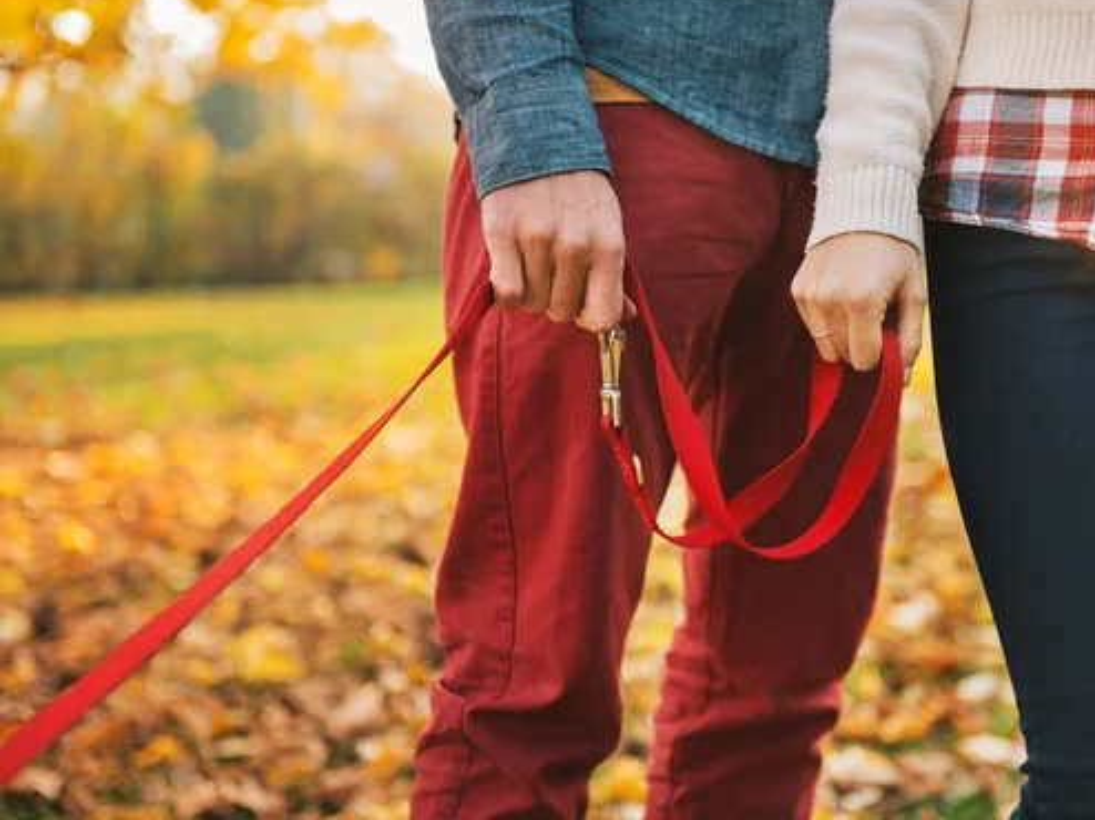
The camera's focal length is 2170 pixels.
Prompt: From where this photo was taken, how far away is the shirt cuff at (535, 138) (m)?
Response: About 1.452m

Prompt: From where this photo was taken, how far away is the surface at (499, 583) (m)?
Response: About 1.560m

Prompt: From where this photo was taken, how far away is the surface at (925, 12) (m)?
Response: About 1.451m

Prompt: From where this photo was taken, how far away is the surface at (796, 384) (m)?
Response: About 1.645m

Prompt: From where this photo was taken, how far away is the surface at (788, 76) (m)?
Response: About 1.541m

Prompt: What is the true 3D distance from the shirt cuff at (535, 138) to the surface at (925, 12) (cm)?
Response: About 27.4cm

